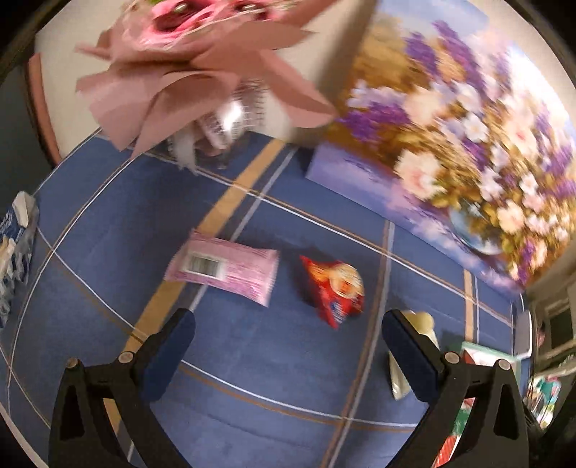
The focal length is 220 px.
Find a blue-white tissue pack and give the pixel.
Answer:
(16, 245)

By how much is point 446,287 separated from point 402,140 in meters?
0.24

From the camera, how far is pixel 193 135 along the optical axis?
218mm

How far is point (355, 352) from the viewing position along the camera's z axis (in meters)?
0.21

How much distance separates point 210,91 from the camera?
0.13 metres

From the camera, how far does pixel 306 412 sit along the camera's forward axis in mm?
171

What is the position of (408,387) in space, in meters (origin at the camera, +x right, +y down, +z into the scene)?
(0.138, 0.160, 0.186)

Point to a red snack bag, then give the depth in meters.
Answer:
[335, 288], 0.195 meters

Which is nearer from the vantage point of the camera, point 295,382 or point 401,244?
point 295,382

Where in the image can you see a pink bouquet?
(187, 65)

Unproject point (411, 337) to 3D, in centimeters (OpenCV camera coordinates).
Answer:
(5.3, 3.9, 7.8)

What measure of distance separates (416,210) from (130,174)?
1.462 feet

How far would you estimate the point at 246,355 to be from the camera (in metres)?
0.19

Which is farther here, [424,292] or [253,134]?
[253,134]

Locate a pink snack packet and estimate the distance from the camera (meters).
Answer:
(225,271), 0.195 meters

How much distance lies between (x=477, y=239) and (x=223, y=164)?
444mm

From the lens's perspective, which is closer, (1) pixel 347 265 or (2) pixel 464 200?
(1) pixel 347 265

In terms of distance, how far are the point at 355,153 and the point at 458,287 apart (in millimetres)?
288

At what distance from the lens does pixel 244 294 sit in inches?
8.10

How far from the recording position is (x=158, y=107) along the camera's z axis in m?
0.17

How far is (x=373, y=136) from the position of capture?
254mm
